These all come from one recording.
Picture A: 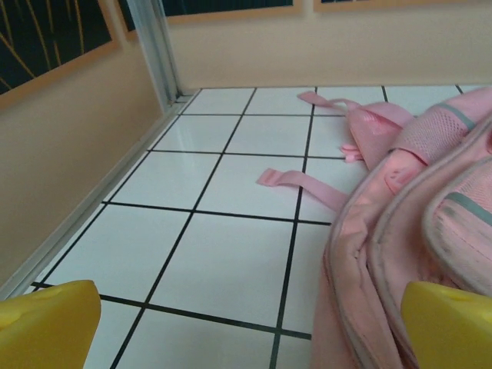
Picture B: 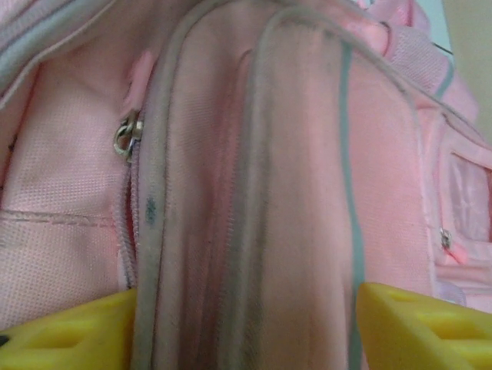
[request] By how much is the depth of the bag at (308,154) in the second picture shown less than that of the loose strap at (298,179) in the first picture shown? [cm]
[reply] 19.0 cm
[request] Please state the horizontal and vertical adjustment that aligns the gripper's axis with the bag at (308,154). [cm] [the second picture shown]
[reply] right by 2.1 cm / up by 3.3 cm
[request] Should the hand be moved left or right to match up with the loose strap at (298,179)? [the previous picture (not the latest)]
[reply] right
